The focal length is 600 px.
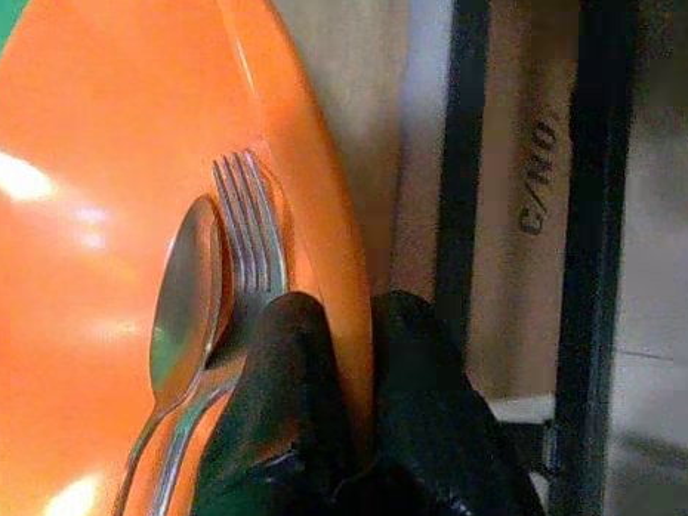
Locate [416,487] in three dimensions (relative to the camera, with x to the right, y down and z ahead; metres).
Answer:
(0.007, 0.024, 0.062)

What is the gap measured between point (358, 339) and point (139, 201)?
124 mm

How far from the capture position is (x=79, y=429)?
18.5 centimetres

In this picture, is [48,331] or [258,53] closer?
[258,53]

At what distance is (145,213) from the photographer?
0.580 ft

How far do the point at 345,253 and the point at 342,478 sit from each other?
0.027 metres

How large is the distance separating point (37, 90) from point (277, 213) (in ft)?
0.302

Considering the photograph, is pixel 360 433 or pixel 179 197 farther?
pixel 179 197

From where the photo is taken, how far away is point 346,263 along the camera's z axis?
3.01 inches

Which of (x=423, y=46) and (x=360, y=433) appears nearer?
(x=360, y=433)

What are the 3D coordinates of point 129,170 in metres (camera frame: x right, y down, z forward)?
(-0.064, -0.026, 0.173)

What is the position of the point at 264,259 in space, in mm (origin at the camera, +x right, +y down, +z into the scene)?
(-19, 0, 142)

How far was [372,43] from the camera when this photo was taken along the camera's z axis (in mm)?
179

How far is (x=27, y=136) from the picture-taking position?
0.609 ft

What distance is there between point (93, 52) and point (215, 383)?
0.303 ft

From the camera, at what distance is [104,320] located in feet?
0.633

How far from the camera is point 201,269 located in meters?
0.155

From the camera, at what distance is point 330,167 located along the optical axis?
7.7 centimetres

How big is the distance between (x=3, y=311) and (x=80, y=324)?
1.25 inches

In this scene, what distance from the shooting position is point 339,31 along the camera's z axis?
0.616 feet

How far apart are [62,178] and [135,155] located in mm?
38
